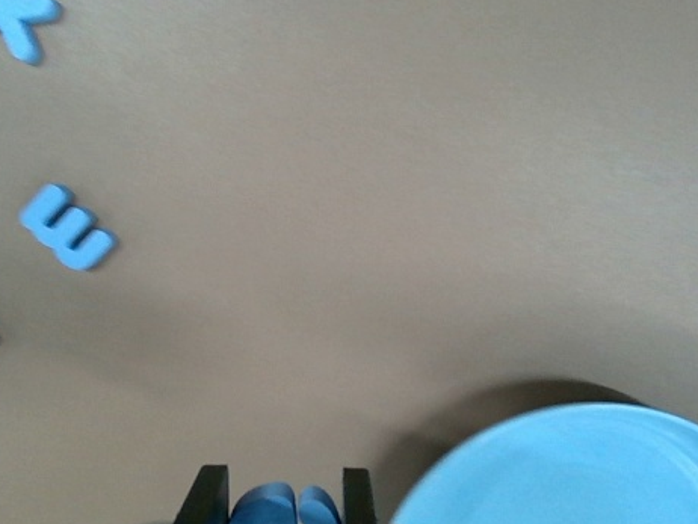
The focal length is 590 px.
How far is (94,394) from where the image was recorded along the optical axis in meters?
0.28

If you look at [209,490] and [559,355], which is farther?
[559,355]

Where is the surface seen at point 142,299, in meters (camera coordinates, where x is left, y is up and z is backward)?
(0.097, -0.018, -0.269)

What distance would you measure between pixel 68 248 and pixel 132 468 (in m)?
0.11

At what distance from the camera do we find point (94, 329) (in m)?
0.27

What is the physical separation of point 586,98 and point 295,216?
0.14 metres

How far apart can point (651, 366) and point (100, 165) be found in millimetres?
274

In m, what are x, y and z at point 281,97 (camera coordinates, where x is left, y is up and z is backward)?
(0.029, 0.071, -0.257)

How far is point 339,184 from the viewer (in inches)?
10.41

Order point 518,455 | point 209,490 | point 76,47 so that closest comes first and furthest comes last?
1. point 209,490
2. point 76,47
3. point 518,455

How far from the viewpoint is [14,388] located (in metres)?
0.27

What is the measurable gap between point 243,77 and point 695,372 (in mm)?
252

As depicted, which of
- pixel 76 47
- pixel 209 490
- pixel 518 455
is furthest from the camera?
pixel 518 455

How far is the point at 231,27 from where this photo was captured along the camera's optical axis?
252mm

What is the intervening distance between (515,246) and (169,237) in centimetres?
15.8

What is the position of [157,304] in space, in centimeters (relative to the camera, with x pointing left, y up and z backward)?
(9.0, -2.0, -27.0)

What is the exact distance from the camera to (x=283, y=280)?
27.0cm

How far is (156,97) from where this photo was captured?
0.26 metres

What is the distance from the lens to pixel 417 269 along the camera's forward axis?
0.893 feet

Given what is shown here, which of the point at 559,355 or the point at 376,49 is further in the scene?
the point at 559,355

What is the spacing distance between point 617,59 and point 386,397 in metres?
0.18

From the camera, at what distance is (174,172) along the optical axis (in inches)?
10.25

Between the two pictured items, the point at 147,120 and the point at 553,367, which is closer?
the point at 147,120
